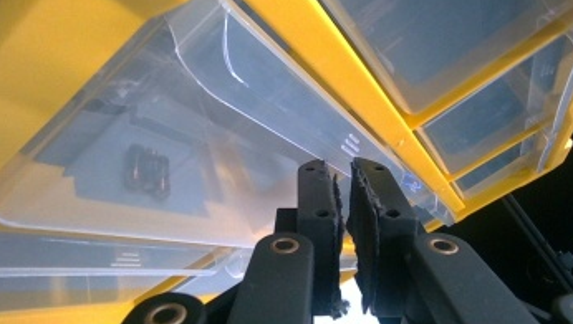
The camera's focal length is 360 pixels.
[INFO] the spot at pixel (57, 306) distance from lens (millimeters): 188
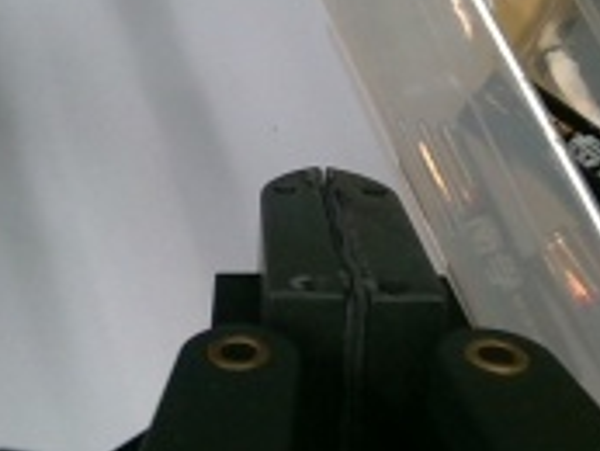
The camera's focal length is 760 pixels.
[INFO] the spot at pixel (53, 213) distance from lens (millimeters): 277
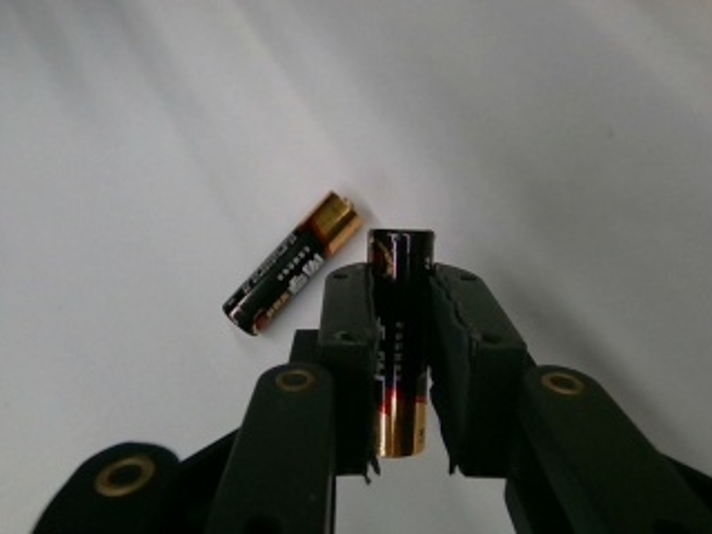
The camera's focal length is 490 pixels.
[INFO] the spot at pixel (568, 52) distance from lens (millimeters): 155
